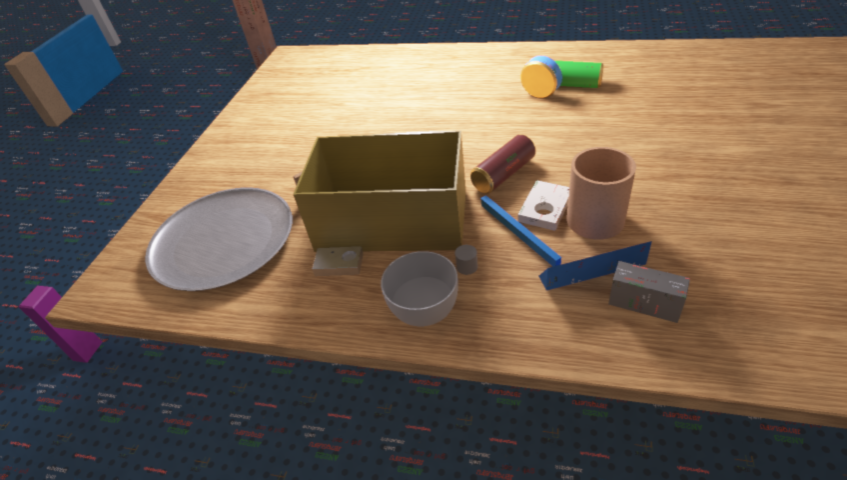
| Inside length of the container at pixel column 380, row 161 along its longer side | 0.245 m |
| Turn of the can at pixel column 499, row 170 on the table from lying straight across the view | 46° |
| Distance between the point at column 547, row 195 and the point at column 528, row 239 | 0.111 m |
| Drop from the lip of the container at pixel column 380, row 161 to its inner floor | 0.124 m |
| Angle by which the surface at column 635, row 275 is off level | 0° |
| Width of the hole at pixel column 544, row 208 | 0.032 m |
